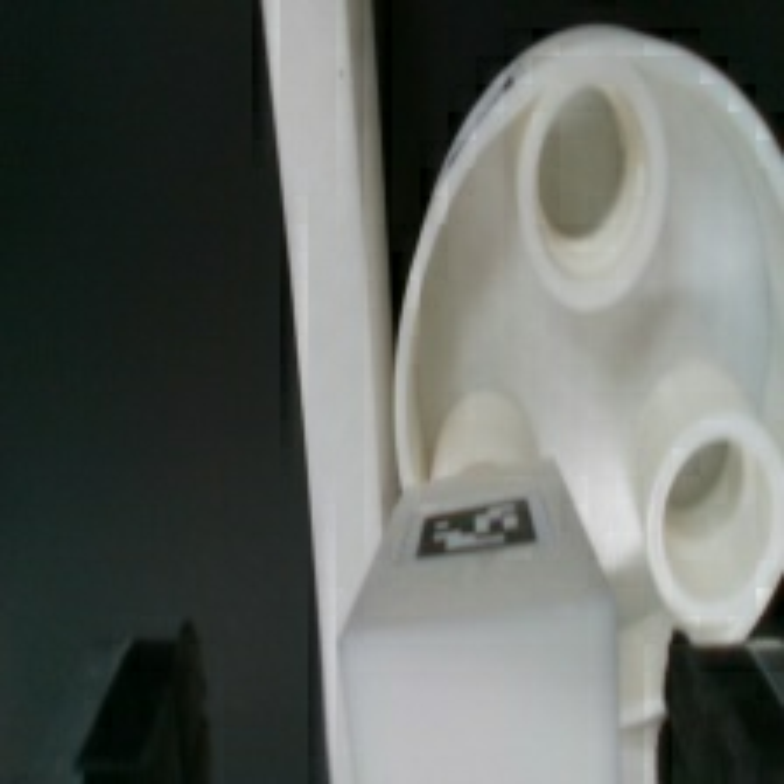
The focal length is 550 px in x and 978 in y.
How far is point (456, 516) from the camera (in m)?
0.10
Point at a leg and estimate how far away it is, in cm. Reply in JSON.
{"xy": [491, 624], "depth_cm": 7.1}
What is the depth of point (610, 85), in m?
0.12
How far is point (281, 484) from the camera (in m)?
0.19
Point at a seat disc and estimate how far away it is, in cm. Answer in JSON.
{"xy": [614, 351], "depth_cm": 15.6}
